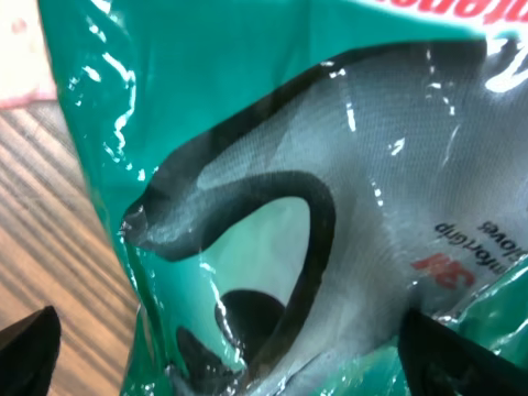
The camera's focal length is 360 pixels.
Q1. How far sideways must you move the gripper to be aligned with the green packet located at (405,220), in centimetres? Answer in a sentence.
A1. The TCP must translate sideways to align with the green packet located at (405,220), by 3.7 centimetres right.

